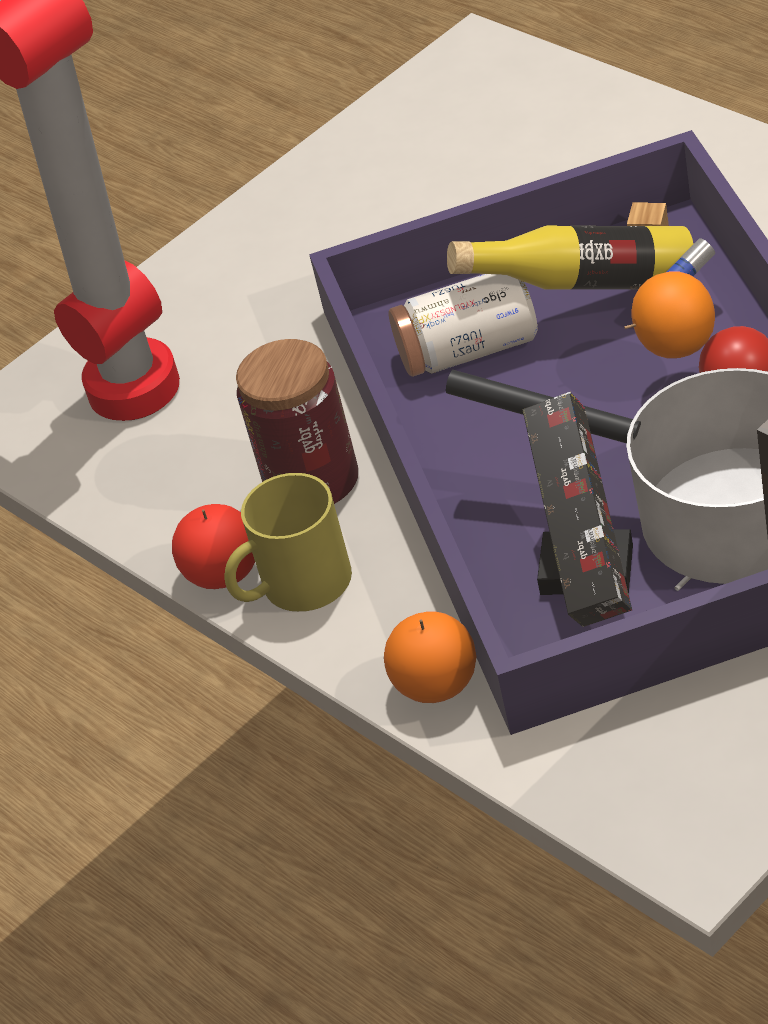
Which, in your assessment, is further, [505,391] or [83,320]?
[83,320]

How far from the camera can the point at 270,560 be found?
2.114 metres

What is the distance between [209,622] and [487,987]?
81.9cm

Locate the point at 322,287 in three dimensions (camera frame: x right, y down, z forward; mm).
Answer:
(-59, -217, 2364)

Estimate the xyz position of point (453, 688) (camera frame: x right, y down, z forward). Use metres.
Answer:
(0.057, 0.145, 2.015)

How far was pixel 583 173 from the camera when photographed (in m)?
2.403

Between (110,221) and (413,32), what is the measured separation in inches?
81.39

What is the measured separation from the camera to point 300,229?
100.21 inches

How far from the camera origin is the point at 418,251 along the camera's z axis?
2407 mm

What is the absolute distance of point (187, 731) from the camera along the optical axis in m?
3.157

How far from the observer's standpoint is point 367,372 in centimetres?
224.9

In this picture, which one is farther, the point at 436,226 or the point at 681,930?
the point at 436,226

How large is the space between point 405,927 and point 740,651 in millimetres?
971

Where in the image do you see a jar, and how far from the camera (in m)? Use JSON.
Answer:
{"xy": [296, 415], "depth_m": 2.151}

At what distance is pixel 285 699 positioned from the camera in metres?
3.166

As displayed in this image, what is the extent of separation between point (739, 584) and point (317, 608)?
1.270 ft

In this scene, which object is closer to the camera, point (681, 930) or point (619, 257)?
point (681, 930)

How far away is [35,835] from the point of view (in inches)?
121.21
